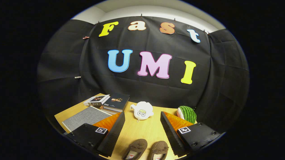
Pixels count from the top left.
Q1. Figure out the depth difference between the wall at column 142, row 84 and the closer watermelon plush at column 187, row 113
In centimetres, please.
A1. 43.2

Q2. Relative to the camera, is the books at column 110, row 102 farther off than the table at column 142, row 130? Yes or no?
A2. Yes.

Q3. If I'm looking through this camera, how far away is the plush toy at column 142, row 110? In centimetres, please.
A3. 51.1

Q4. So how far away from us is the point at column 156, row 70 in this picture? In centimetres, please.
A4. 80.8

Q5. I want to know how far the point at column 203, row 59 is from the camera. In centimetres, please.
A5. 70.4

